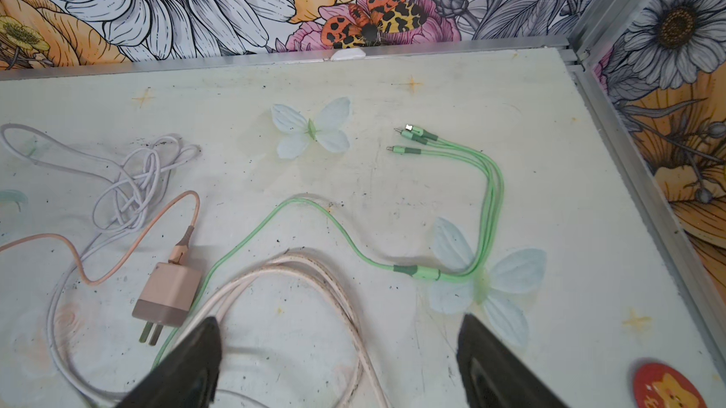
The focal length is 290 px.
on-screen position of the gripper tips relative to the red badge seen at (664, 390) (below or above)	above
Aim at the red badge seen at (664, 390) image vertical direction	down
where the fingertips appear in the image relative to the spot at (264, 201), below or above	below
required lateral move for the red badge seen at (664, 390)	right
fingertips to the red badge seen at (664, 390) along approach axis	2.3 inches
